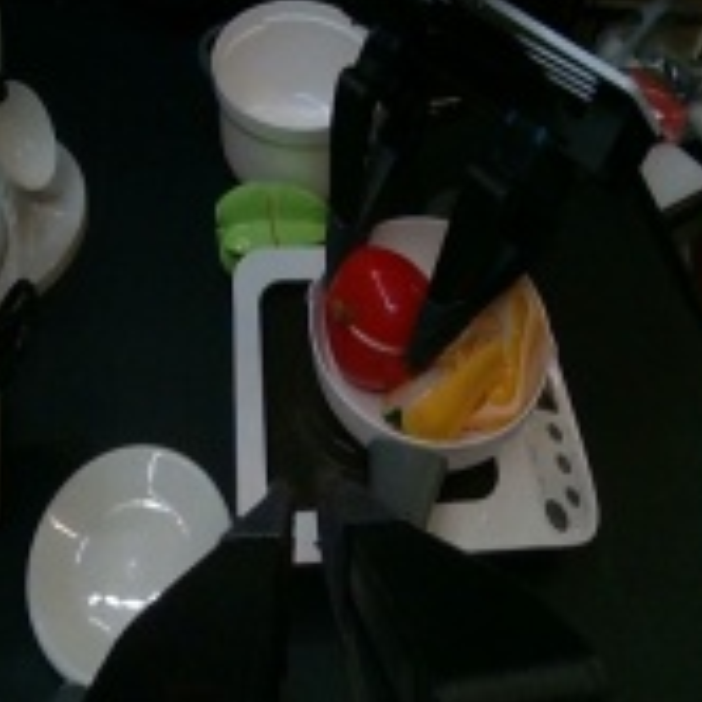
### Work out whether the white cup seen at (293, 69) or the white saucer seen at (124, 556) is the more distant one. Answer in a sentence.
In this photo, of the white cup seen at (293, 69) and the white saucer seen at (124, 556), the more distant one is the white cup.

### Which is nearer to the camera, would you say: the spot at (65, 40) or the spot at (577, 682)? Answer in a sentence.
Between the spot at (65, 40) and the spot at (577, 682), the one closer to the camera is the spot at (577, 682).

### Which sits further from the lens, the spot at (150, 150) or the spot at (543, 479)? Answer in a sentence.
Of the spot at (543, 479) and the spot at (150, 150), the one farther from the camera is the spot at (150, 150).

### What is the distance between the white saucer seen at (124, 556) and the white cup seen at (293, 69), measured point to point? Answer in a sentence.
From the white saucer seen at (124, 556) to the white cup seen at (293, 69) it is 11.0 in.

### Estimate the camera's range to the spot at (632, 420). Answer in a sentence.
Along the camera's viewing axis, the spot at (632, 420) is 15.1 in out.

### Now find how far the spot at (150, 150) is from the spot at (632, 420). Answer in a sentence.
The spot at (150, 150) lies at a distance from the spot at (632, 420) of about 13.1 in.

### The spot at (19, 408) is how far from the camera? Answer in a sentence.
The spot at (19, 408) lies at roughly 13.5 in from the camera.

